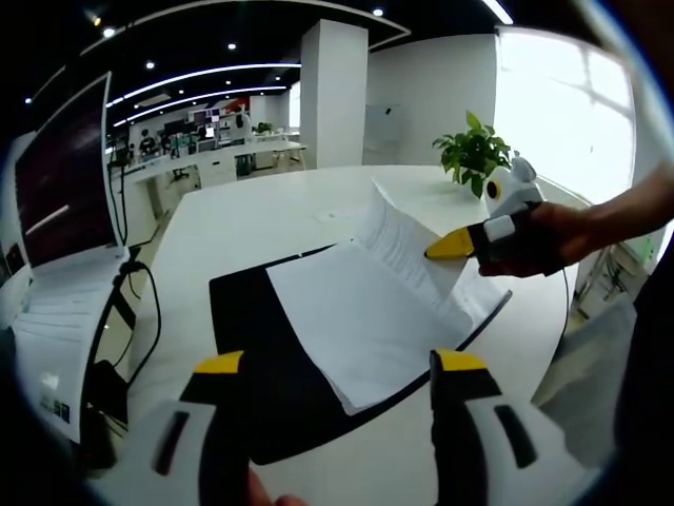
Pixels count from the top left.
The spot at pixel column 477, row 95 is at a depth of 1707 millimetres.
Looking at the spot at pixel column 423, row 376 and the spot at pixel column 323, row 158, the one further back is the spot at pixel column 323, row 158.
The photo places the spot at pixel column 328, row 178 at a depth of 944 millimetres.
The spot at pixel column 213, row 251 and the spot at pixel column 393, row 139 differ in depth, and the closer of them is the spot at pixel column 213, row 251.
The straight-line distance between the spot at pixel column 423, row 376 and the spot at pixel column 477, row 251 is 158 millimetres.
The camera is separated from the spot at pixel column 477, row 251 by 193 millimetres.
